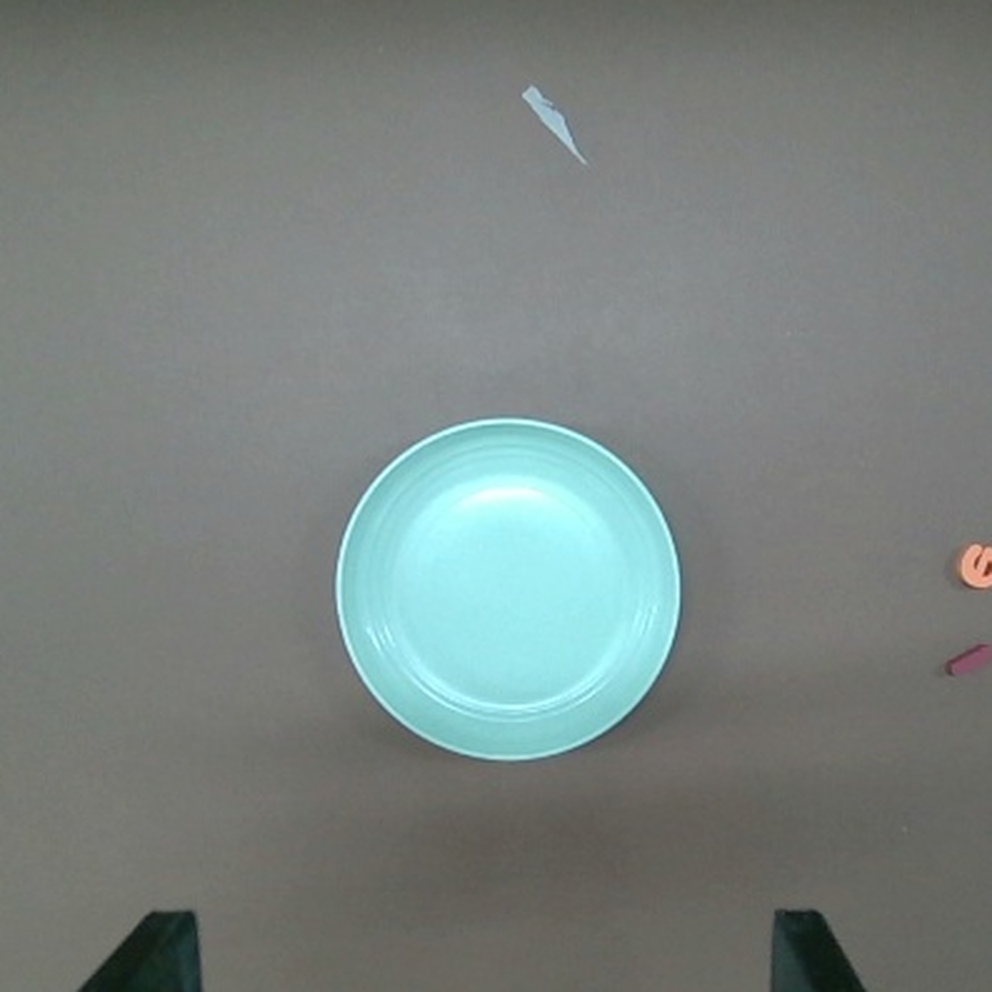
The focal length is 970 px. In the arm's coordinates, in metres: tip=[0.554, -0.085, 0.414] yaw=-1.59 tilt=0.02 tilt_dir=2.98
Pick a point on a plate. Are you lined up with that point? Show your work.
Plate: pixel (505, 565)
Where the gripper would land: (535, 595)
Error right in the picture ≈ -0.017 m
Error up in the picture ≈ 0.018 m
Picture right, in the arm's axes = (cos(yaw), sin(yaw)) = (cos(-1.59), sin(-1.59)) = (-0.019, -1.000)
Picture up, in the arm's axes = (-sin(yaw), cos(yaw)) = (1.000, -0.019)
Move = error right · picture right + error up · picture up = -0.017 · (-0.019, -1.000) + 0.018 · (1.000, -0.019) = (0.018, 0.017) m
New position = tip + move = (0.554, -0.085) + (0.018, 0.017) = (0.572, -0.068) m
Length of the move = √(0.018² + 0.017²) = 0.025 m
Lined up (within 0.02 m)? 0.025 ≥ 0.02, so no
